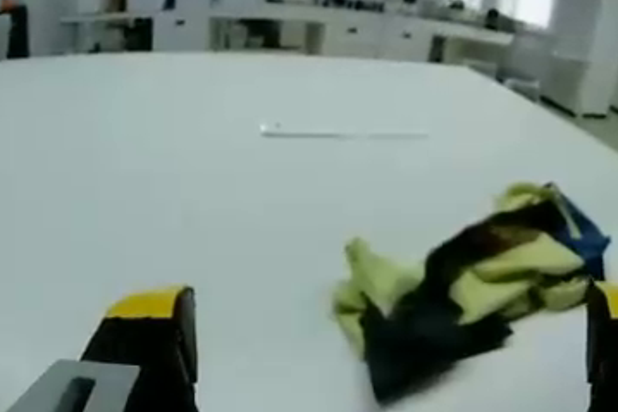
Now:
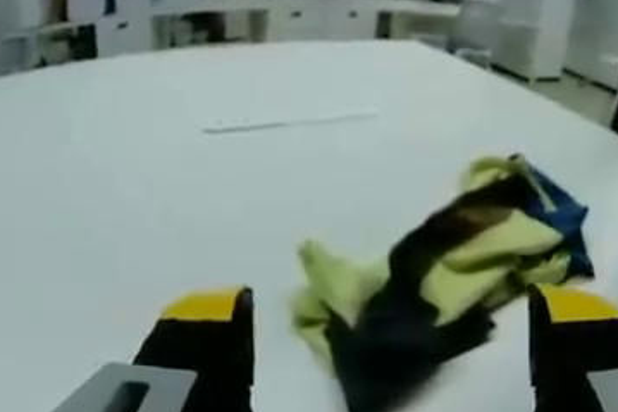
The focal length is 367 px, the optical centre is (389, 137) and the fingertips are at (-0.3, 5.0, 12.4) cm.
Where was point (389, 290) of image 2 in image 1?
[422, 289]
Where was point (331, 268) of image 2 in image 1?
[373, 265]
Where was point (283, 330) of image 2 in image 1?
[322, 315]
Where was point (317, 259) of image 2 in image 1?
[361, 256]
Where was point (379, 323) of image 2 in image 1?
[410, 316]
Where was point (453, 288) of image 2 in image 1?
[479, 294]
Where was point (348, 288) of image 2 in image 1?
[386, 284]
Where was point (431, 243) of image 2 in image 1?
[463, 253]
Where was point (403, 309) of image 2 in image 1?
[433, 306]
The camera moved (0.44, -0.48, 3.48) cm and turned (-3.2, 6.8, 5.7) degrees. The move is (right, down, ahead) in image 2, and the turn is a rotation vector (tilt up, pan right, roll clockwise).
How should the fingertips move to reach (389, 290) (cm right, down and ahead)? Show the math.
Match in image 1: (422, 289)
Lens distortion: small
With the camera's turn undone = (422, 289) rotated by (3.2, -6.8, -5.7) degrees = (392, 263)
Parallax in y = 263 − 290 = -27 px
Pixels from centre = 263 − 137 = 126 px
Depth = (focal length × move down − pixels from centre × move ahead) / parallax = (367 × (-0.48) − 126 × 3.48) / (-27) = (-176.16 − 438.48) / (-27) = -614.64 / (-27) = 22.8 cm
Right of the camera ≈ 0.0 cm
Down from the camera ≈ 10.1 cm
From the fingertips = (right, down, depth) − fingertips = (0.0, 10.1, 22.8) − (-0.3, 5.0, 12.4) = (0.3, 5.1, 10.4) cm
Between the fingers? no
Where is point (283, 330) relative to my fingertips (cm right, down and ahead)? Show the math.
Match in image 1: (322, 315)
Lens distortion: too large to triangulate
Estimated depth ≈ 22.1 cm
Right of the camera ≈ -7.3 cm
Down from the camera ≈ 13.4 cm
From the fingertips = (right, down, depth) − fingertips = (-7.3, 13.4, 22.1) − (-0.3, 5.0, 12.4) = (-7.0, 8.4, 9.7) cm
Between the fingers? no
